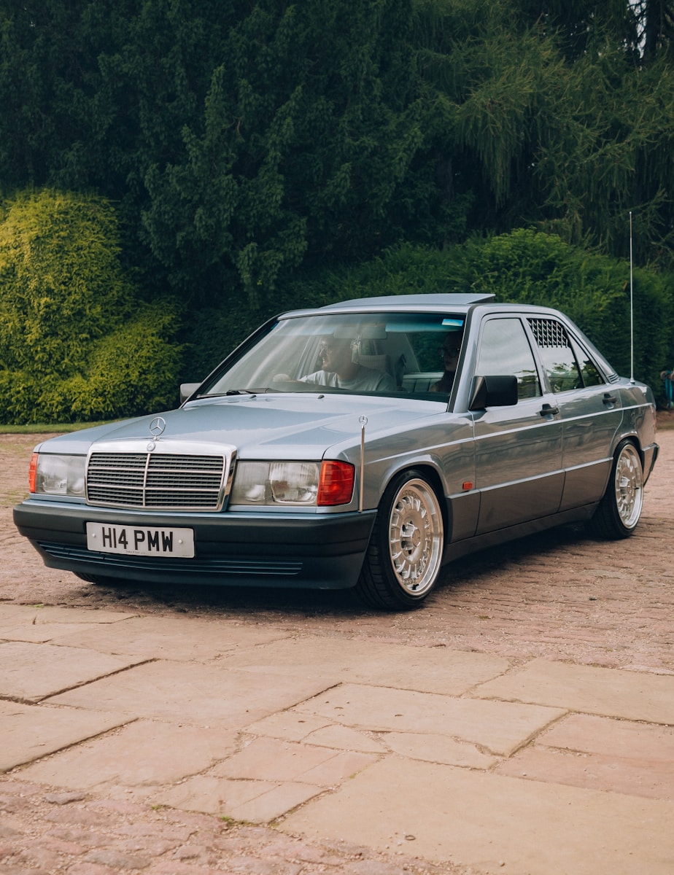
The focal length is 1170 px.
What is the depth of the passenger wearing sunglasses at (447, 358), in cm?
680.1
